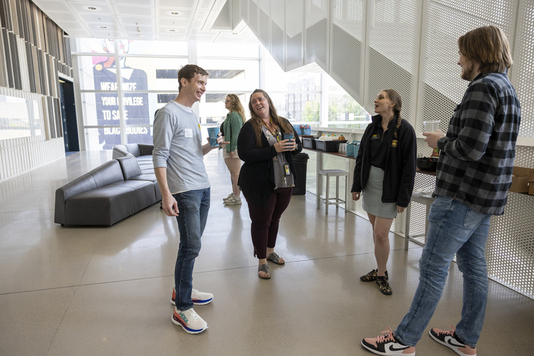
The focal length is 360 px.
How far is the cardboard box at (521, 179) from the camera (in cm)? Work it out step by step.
Edge pixels: (524, 167), (519, 193)
Real size: about 18.8 cm
Size in the image = sqrt((524 - 519)^2 + (193 - 167)^2) = 26 px
Distance from the camera = focal length * real size / size in the image = 360 * 18.8 / 26 = 260.3 cm
